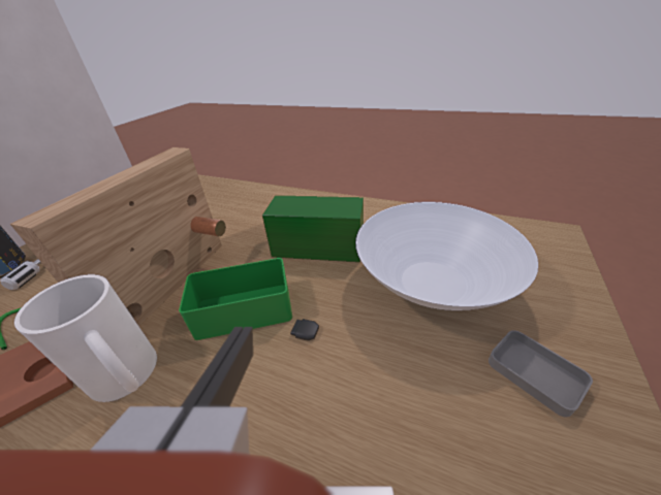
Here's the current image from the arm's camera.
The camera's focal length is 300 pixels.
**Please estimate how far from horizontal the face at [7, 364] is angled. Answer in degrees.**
0 deg

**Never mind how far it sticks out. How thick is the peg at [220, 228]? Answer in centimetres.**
2cm

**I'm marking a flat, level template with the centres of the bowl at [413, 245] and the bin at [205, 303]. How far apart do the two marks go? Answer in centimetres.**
24cm

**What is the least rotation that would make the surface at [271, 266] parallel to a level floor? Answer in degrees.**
90 deg

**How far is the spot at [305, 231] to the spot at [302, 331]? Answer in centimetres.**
14cm

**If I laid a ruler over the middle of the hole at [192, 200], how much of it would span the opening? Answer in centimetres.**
2cm

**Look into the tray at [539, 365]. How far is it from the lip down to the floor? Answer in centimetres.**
1cm

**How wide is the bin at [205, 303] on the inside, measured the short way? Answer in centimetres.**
6cm

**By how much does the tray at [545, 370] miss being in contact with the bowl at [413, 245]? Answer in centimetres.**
4cm

